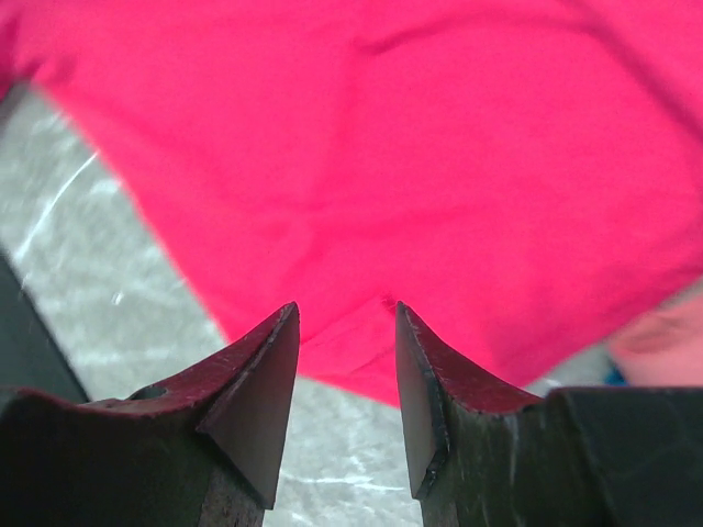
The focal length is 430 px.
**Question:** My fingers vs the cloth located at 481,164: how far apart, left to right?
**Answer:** It comes to 73mm right.

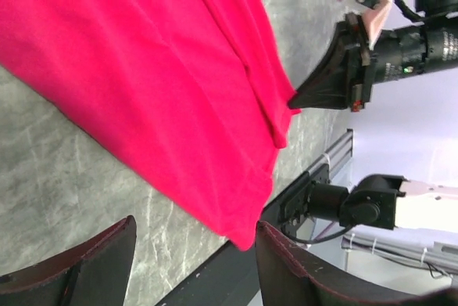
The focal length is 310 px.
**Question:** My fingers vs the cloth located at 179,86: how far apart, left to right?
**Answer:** It comes to 19mm left.

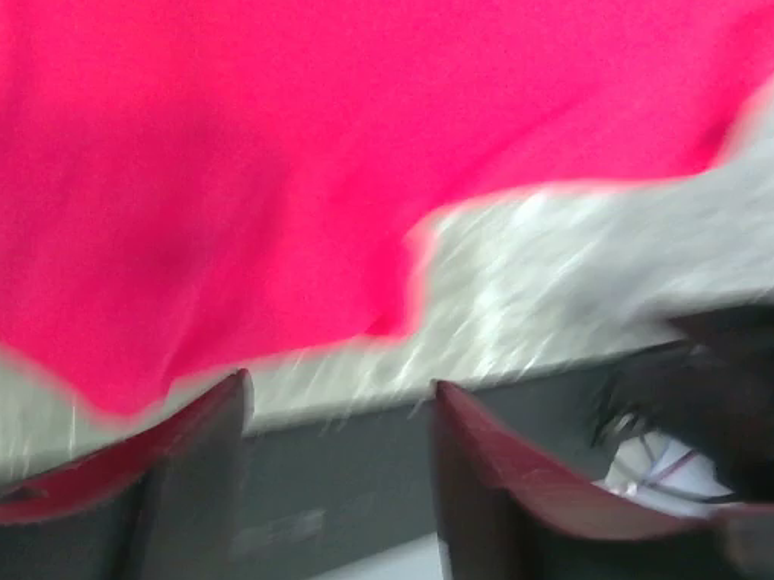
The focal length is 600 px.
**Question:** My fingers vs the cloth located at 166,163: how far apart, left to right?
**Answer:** It comes to 69mm left.

